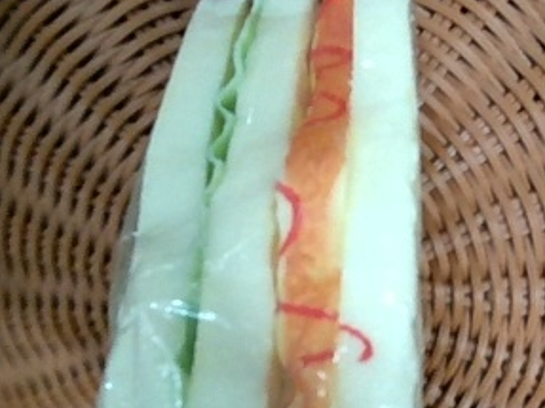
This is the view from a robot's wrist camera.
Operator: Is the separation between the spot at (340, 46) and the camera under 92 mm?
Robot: no
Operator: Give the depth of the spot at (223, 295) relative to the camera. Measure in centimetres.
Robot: The spot at (223, 295) appears at a camera distance of 11.1 cm.
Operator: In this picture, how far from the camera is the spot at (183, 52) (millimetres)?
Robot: The spot at (183, 52) sits 145 mm from the camera.
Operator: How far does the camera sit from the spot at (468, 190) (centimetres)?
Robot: The camera sees the spot at (468, 190) at a depth of 18.8 cm.
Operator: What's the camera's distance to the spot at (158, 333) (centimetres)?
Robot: The distance from the camera to the spot at (158, 333) is 11.1 cm.
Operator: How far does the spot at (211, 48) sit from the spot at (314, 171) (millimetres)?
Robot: From the spot at (314, 171) to the spot at (211, 48) it is 39 mm.
